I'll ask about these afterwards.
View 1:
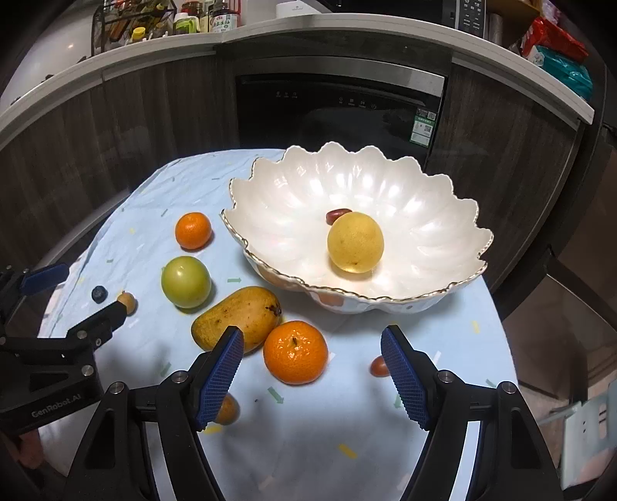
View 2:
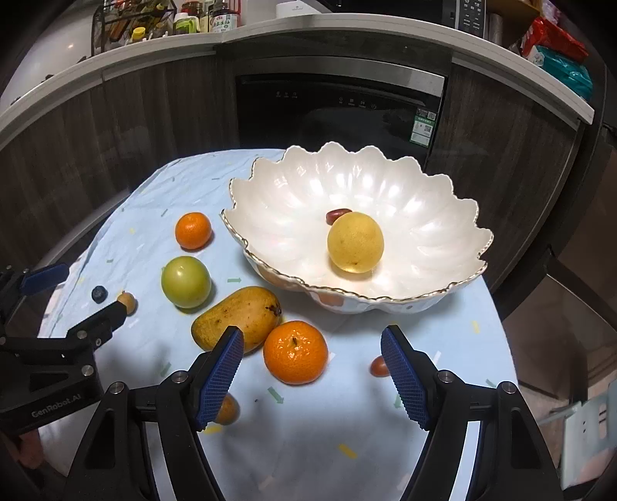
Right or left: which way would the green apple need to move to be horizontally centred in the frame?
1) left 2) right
2

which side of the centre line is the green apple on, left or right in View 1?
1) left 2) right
1

